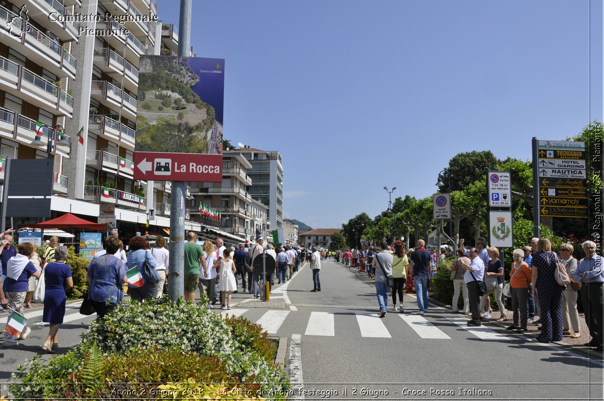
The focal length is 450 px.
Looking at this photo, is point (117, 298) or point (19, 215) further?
point (19, 215)

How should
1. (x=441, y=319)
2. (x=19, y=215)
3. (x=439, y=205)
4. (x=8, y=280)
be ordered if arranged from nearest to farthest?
(x=8, y=280) → (x=441, y=319) → (x=19, y=215) → (x=439, y=205)

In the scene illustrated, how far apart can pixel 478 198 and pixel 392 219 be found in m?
33.1

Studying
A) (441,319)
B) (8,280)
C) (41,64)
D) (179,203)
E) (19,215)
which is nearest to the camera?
(179,203)

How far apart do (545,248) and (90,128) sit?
30.9 m

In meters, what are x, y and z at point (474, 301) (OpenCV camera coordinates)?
(3.83, 2.25, 10.02)

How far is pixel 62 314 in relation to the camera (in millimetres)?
6762

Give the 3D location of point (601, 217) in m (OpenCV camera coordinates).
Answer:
(5.64, 0.33, 8.49)

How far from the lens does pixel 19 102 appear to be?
2480cm

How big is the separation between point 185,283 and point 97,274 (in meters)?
3.41

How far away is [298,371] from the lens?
18.9 feet

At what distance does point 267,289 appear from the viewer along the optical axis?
13.6 m

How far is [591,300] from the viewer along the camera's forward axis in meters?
7.67

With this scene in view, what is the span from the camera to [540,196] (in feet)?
38.4

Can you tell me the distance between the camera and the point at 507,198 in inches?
505

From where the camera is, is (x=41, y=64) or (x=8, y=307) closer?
(x=8, y=307)

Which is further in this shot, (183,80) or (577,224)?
(577,224)

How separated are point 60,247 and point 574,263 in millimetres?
9245

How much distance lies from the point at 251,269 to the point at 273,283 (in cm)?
589

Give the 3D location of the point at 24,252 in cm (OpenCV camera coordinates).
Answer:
(-509, 95, 827)

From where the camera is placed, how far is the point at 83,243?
16.1 meters

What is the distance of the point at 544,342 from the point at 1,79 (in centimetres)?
2566

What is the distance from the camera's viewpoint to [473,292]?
10188 mm
